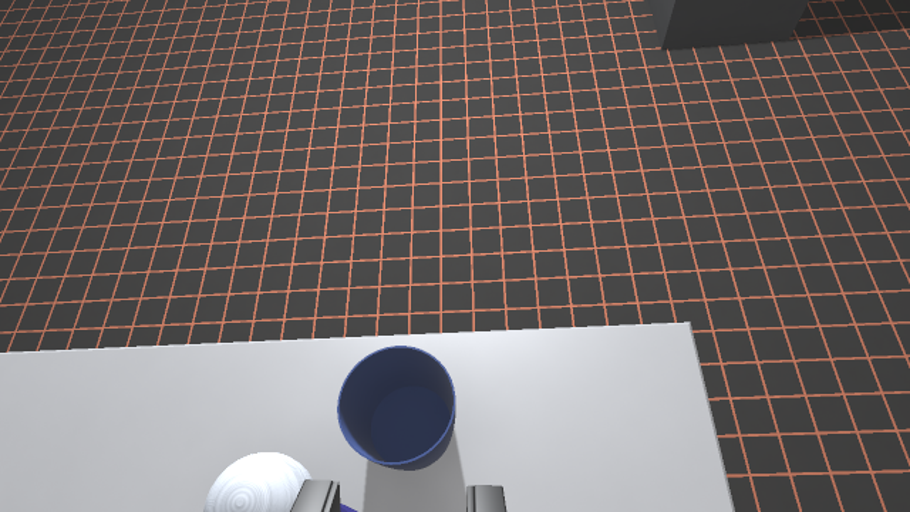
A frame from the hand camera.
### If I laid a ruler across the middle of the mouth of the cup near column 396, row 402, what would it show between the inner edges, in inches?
2.3 in

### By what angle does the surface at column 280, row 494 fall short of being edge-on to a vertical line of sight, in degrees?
51 deg

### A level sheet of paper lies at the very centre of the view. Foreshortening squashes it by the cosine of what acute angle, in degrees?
30 deg

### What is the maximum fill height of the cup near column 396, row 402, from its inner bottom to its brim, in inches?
2.0 in

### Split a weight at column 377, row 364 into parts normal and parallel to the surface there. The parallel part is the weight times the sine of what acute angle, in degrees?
85 deg

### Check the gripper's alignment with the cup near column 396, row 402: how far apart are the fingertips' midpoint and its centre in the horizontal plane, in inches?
3.0 in

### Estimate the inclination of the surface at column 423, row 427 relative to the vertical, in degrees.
90 deg

